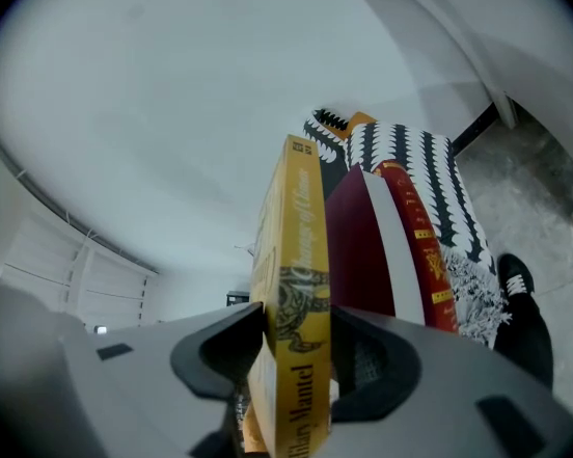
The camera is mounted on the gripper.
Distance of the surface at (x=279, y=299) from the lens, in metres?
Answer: 0.080 m.
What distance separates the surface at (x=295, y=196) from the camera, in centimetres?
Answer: 10.7 cm.
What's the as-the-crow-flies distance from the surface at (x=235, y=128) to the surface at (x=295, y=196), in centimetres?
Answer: 48.5 cm.
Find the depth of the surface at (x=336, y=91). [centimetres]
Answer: 33.6 cm.
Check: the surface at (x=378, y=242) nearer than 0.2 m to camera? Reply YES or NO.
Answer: YES.
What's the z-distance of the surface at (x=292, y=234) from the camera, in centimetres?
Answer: 9.7 cm.
